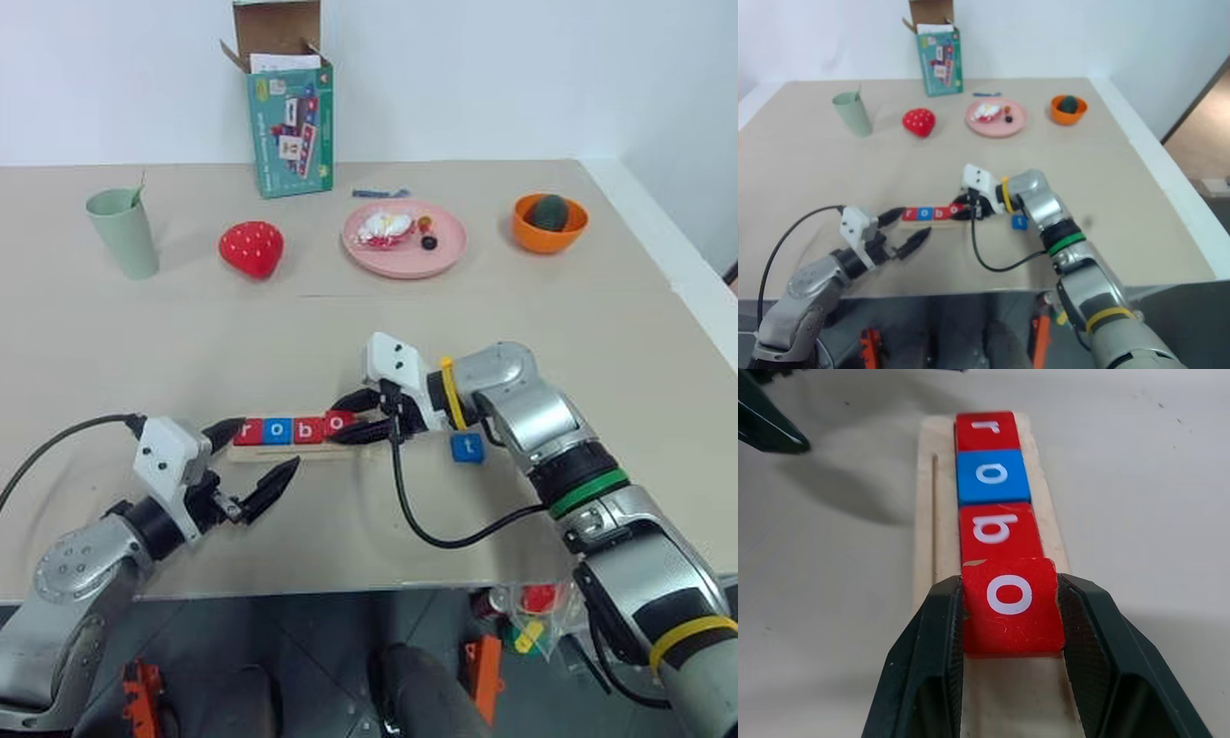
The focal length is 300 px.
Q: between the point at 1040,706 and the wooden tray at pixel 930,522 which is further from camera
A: the wooden tray at pixel 930,522
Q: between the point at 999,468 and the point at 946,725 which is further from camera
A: the point at 999,468
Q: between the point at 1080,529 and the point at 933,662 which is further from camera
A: the point at 1080,529
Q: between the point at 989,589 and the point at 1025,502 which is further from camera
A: the point at 1025,502
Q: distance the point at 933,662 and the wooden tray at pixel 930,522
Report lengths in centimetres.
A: 7.7 cm
